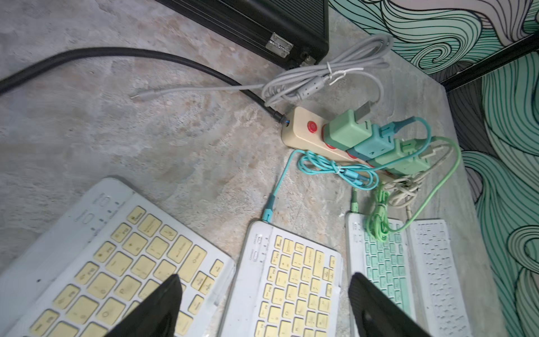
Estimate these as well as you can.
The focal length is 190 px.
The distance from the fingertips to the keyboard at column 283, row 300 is 0.15 m.
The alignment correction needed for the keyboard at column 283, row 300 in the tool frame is 0.02 m to the right and 0.13 m down.
